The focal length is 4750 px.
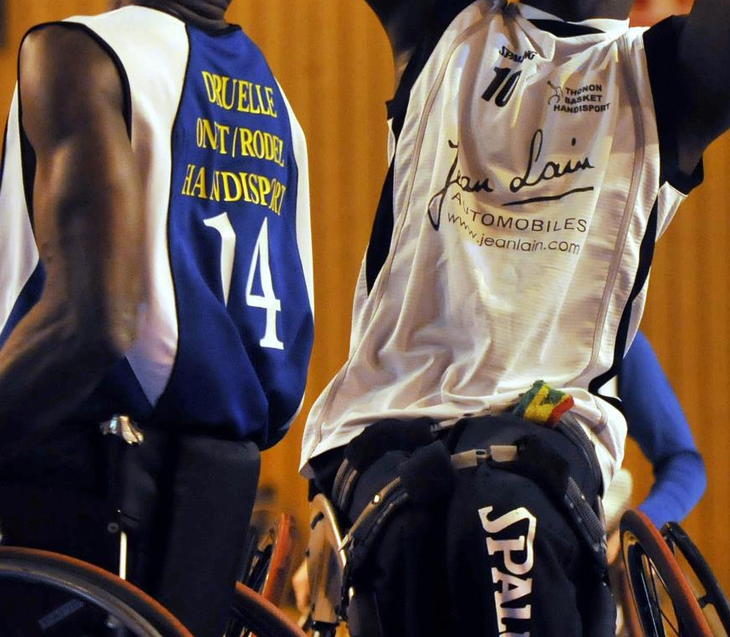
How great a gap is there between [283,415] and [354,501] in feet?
0.85

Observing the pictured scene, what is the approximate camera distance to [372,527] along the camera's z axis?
19.2 ft

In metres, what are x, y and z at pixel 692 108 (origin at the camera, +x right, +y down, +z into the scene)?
(0.45, -0.29, 6.49)

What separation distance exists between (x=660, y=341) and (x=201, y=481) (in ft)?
57.7

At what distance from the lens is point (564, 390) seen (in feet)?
20.2

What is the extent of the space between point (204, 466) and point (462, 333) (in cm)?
83

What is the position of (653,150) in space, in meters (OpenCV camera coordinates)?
(0.39, -0.23, 6.48)

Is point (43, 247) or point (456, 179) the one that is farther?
point (456, 179)

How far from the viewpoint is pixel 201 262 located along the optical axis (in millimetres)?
5710

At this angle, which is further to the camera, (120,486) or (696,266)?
(696,266)

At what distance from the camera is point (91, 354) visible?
17.1 feet

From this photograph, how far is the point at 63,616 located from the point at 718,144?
17958mm

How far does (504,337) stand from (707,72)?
1.55 feet

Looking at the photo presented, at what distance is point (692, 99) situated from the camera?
6482 millimetres

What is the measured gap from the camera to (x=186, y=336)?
220 inches

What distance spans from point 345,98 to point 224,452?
18011 mm

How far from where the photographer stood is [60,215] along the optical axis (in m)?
5.29

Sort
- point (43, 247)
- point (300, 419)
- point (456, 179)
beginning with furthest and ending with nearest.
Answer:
point (300, 419), point (456, 179), point (43, 247)

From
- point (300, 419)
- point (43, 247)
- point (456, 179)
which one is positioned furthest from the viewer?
point (300, 419)

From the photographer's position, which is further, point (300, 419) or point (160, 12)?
point (300, 419)

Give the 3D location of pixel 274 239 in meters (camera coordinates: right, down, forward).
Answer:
(-0.11, -0.10, 5.92)

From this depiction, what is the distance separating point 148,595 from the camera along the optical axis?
17.6ft

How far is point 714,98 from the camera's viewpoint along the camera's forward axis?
6.43 metres
